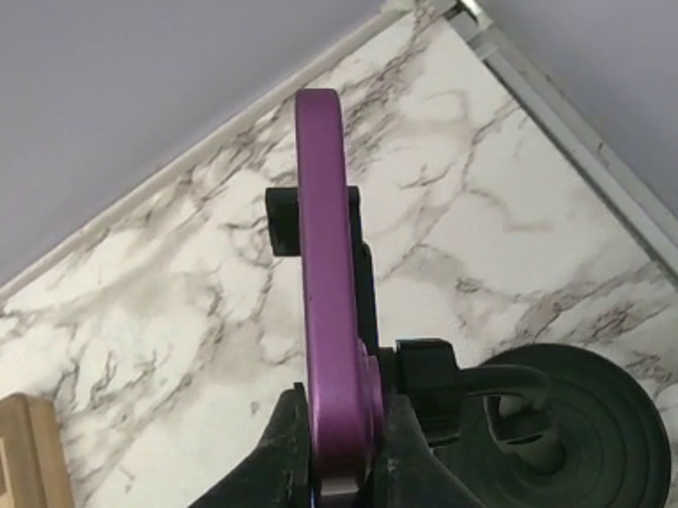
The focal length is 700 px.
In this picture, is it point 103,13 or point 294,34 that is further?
point 294,34

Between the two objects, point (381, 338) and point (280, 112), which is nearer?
point (381, 338)

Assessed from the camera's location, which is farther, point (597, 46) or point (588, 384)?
point (597, 46)

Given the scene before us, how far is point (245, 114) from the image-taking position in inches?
18.60

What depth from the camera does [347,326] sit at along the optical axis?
103 mm

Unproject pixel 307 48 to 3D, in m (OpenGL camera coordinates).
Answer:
(-0.020, 0.133, -0.470)

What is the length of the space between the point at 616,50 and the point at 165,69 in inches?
10.05

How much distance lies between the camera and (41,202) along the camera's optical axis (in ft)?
1.509

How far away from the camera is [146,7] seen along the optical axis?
39.6 cm

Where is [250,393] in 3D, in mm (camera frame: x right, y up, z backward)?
(-50, -80, -394)

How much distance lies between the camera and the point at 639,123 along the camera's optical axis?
0.358 meters

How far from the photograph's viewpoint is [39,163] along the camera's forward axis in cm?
43.8

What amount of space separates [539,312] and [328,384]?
0.909 feet

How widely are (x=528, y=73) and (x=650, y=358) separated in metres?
0.185

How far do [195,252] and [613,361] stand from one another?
25.6cm

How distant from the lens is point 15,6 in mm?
361

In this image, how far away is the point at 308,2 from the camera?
0.446 m

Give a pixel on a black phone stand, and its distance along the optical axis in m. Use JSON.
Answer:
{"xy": [574, 441], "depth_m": 0.312}
